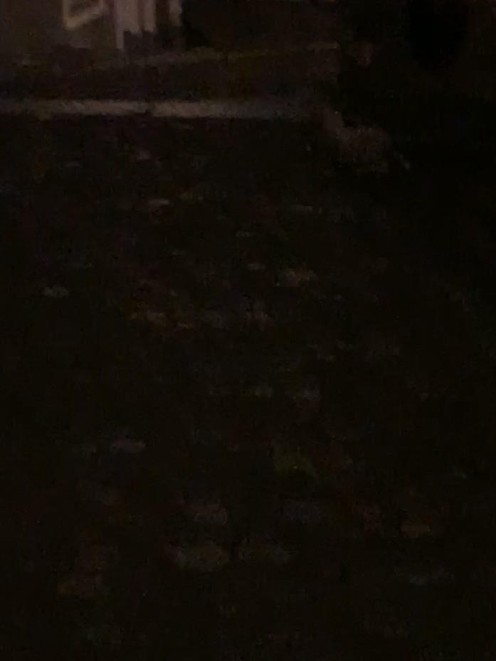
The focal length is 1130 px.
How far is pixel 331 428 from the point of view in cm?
269

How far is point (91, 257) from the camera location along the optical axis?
377 cm

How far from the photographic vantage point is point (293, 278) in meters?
3.61

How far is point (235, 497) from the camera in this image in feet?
7.84

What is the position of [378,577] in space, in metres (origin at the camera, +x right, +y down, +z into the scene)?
(0.25, 0.47, 2.13)

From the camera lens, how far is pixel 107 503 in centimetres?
236

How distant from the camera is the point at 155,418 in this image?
2716 millimetres

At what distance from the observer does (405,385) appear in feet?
9.56

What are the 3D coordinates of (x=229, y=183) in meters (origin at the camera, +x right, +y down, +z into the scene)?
(-0.07, -0.59, 4.63)

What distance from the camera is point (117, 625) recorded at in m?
1.98

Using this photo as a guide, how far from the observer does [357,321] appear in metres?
3.30
